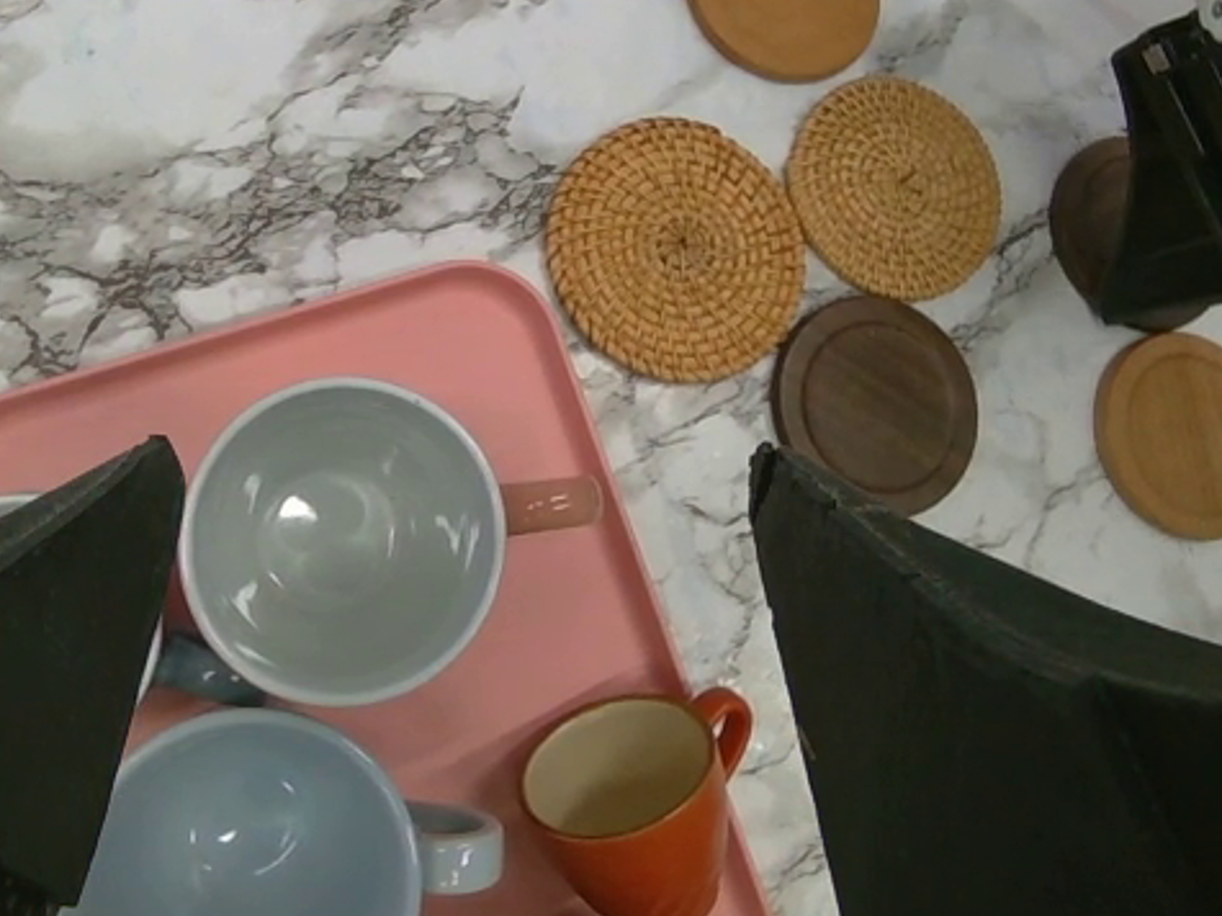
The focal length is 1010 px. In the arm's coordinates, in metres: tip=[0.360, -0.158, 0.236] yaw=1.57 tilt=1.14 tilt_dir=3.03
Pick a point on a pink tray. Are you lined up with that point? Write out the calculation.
Pink tray: at (461, 333)
Where the gripper would land if lowered straight down: (364, 540)
Gap right in the image ≈ 0.036 m
Gap up in the image ≈ 0.077 m
Image right, in the arm's axes = (cos(yaw), sin(yaw)) = (cos(1.57), sin(1.57)) = (0.001, 1.000)
Image up, in the arm's axes = (-sin(yaw), cos(yaw)) = (-1.000, 0.001)
Move = gap right × image right + gap up × image up = 0.036 × (0.001, 1.000) + 0.077 × (-1.000, 0.001) = (-0.077, 0.036) m
Target = tip + move = (0.360, -0.158) + (-0.077, 0.036) = (0.283, -0.122) m
Distance to move = √((-0.077)² + 0.036²) = 0.085 m
Lined up (within 0.02 m)? 0.085 ≥ 0.02, so no
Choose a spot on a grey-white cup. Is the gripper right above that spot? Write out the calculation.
Grey-white cup: at (255, 832)
Where the gripper would land if lowered straight down: (364, 540)
Gap right in the image ≈ -0.029 m
Gap up in the image ≈ -0.084 m
Image right, in the arm's axes = (cos(yaw), sin(yaw)) = (cos(1.57), sin(1.57)) = (0.001, 1.000)
Image up, in the arm's axes = (-sin(yaw), cos(yaw)) = (-1.000, 0.001)
Move = gap right × image right + gap up × image up = -0.029 × (0.001, 1.000) + (-0.084) × (-1.000, 0.001) = (0.084, -0.029) m
Target = tip + move = (0.360, -0.158) + (0.084, -0.029) = (0.444, -0.187) m
Distance to move = √(0.084² + (-0.029)²) = 0.089 m
Lined up (within 0.02 m)? 0.089 ≥ 0.02, so no
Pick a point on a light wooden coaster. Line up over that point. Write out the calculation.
Light wooden coaster: at (672, 235)
Where the gripper would land if lowered straight down: (364, 540)
Gap right in the image ≈ 0.120 m
Gap up in the image ≈ 0.120 m
Image right, in the arm's axes = (cos(yaw), sin(yaw)) = (cos(1.57), sin(1.57)) = (0.001, 1.000)
Image up, in the arm's axes = (-sin(yaw), cos(yaw)) = (-1.000, 0.001)
Move = gap right × image right + gap up × image up = 0.120 × (0.001, 1.000) + 0.120 × (-1.000, 0.001) = (-0.120, 0.120) m
Target = tip + move = (0.360, -0.158) + (-0.120, 0.120) = (0.240, -0.038) m
Distance to move = √((-0.120)² + 0.120²) = 0.170 m
Already lined up (within 0.02 m)? 0.170 ≥ 0.02, so no
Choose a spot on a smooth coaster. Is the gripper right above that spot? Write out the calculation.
Smooth coaster: at (873, 397)
Where the gripper would land if lowered straight down: (364, 540)
Gap right in the image ≈ 0.202 m
Gap up in the image ≈ 0.058 m
Image right, in the arm's axes = (cos(yaw), sin(yaw)) = (cos(1.57), sin(1.57)) = (0.001, 1.000)
Image up, in the arm's axes = (-sin(yaw), cos(yaw)) = (-1.000, 0.001)
Move = gap right × image right + gap up × image up = 0.202 × (0.001, 1.000) + 0.058 × (-1.000, 0.001) = (-0.058, 0.202) m
Target = tip + move = (0.360, -0.158) + (-0.058, 0.202) = (0.302, 0.044) m
Distance to move = √((-0.058)² + 0.202²) = 0.210 m
Lined up (within 0.02 m)? 0.210 ≥ 0.02, so no
